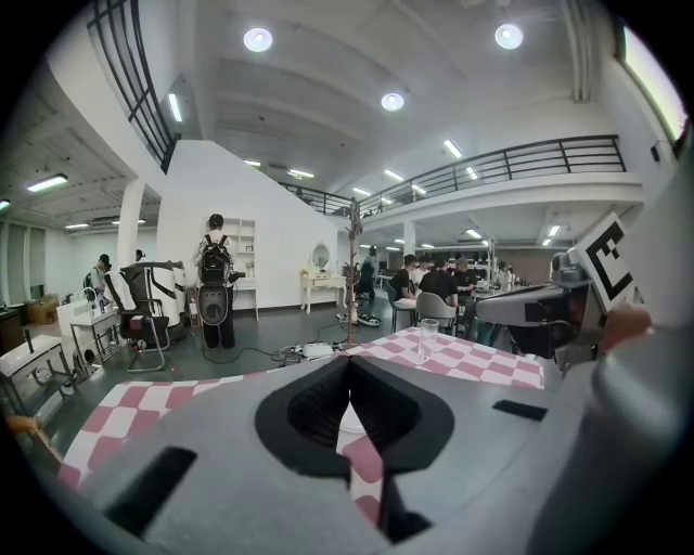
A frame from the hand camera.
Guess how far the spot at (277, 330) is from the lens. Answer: 2.44 m
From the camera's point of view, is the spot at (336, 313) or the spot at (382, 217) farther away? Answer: the spot at (382, 217)
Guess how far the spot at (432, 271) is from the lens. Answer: 1.76 m
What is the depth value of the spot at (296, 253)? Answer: 3.64 m
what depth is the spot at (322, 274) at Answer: 3.82 m
